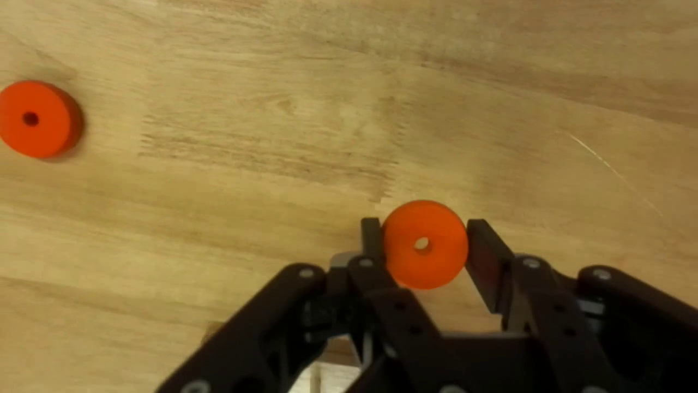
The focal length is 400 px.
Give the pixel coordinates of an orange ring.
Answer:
(403,268)

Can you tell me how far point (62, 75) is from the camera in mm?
197

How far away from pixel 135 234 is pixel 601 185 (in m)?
0.261

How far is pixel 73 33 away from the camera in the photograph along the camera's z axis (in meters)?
0.194

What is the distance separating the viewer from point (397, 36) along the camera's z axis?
0.676ft

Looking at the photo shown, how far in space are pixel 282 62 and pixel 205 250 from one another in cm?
10.9

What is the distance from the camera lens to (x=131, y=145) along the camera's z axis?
206mm

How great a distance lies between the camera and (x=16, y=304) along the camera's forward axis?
0.711 feet

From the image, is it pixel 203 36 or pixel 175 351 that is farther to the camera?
pixel 175 351

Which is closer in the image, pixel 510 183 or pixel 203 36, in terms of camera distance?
pixel 203 36

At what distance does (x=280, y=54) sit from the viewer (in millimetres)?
203

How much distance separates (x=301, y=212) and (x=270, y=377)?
0.457 feet

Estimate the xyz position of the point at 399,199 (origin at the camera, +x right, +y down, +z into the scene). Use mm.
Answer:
(27, 0, 222)

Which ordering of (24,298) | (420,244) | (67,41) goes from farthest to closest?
1. (24,298)
2. (67,41)
3. (420,244)

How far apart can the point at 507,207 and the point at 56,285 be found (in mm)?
252

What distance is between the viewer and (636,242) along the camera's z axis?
9.38 inches

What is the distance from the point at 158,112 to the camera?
0.669ft

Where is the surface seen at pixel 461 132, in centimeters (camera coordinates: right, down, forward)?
(6.0, -3.6, 21.8)
